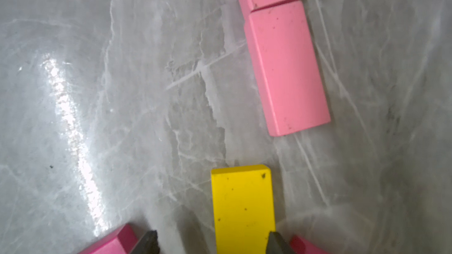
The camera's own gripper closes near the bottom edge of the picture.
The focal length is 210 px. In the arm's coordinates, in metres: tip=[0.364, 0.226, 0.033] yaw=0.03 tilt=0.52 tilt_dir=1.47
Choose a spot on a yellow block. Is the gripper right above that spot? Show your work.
Yellow block: pixel (242, 213)
Where the gripper would land: (212, 236)
Offset right in the picture ~ 0.015 m
Offset up in the picture ~ 0.011 m
Picture right, in the arm's axes = (cos(yaw), sin(yaw)) = (cos(0.03), sin(0.03)) = (1.000, 0.030)
Picture up, in the arm's axes = (-sin(yaw), cos(yaw)) = (-0.030, 1.000)
Move = offset right * picture right + offset up * picture up = 0.015 * (1.000, 0.030) + 0.011 * (-0.030, 1.000) = (0.015, 0.011) m
New position = tip + move = (0.364, 0.226) + (0.015, 0.011) = (0.379, 0.237) m
Length of the move = sqrt(0.015**2 + 0.011**2) = 0.019 m
Lined up (within 0.02 m)? 0.019 < 0.02, so yes
